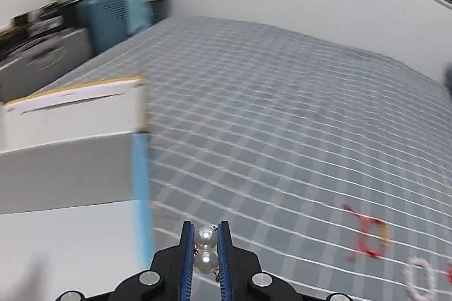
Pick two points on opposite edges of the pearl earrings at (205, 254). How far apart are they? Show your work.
Real span ≈ 2.3 cm
Endpoints: (204, 226), (206, 274)
Span in the image = √((206 − 204)² + (274 − 226)²) = 48 px
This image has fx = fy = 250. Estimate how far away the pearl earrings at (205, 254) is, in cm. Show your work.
Distance = focal length × real span / span in the image = 250 × 2.3 / 48 = 12.0 cm
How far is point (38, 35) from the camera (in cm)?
73.0
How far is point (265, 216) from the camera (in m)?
0.35
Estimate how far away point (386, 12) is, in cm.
71.0
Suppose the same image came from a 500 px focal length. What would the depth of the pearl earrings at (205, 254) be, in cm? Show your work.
Distance = focal length × real span / span in the image = 500 × 2.3 / 48 = 24.0 cm
